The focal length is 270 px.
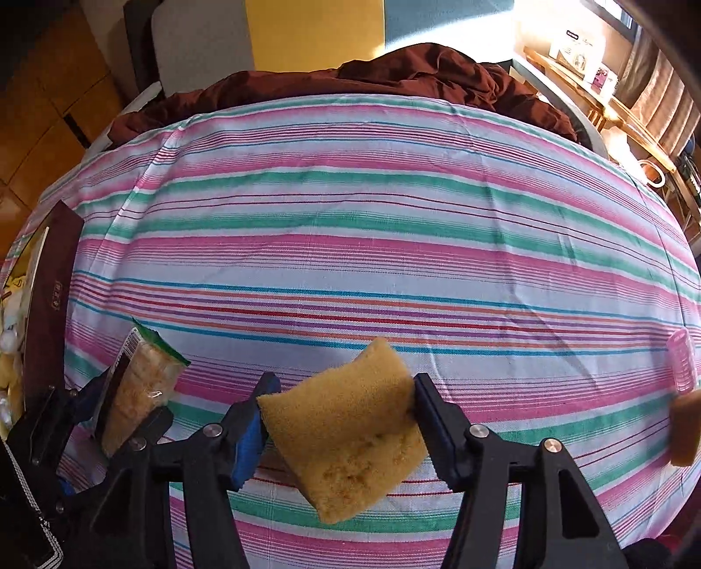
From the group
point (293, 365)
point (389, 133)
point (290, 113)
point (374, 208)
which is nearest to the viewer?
point (293, 365)

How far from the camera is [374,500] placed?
0.302 feet

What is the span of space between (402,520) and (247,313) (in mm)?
146

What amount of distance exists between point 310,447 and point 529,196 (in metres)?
0.241

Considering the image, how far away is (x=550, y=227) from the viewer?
0.167m

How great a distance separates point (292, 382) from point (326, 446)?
5.3 cm

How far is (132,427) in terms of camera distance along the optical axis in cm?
10.7

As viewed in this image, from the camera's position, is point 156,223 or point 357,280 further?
point 156,223

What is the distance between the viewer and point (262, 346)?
0.144 meters

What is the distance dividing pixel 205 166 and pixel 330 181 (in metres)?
0.129

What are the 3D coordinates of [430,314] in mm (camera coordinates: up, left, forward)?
(-5, -48, 148)

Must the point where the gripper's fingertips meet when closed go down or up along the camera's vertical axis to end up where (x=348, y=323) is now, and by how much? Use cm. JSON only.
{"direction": "up", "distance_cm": 2.7}

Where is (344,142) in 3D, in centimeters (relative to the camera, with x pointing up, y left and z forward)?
(14.2, 0.0, 20.4)

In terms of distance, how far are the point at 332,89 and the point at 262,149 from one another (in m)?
0.139

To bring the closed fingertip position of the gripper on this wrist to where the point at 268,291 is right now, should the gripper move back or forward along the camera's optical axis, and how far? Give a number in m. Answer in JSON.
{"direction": "forward", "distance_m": 0.028}

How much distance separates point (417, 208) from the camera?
17.4cm

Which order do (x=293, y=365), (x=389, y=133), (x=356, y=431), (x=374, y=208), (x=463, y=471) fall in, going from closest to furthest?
(x=463, y=471) → (x=356, y=431) → (x=293, y=365) → (x=374, y=208) → (x=389, y=133)

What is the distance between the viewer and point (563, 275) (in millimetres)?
151

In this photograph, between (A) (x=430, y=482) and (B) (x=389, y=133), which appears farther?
(B) (x=389, y=133)

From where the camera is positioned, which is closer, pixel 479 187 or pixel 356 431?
pixel 356 431

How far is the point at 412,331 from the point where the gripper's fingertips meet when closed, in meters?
0.045

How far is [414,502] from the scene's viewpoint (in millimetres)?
108

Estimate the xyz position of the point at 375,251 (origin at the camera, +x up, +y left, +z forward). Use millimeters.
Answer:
(34, -19, 164)

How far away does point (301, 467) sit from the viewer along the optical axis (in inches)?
3.42

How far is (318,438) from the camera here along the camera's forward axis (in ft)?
0.294

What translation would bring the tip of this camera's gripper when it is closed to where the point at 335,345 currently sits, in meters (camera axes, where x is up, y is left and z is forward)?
(0.015, 0.006, 0.015)
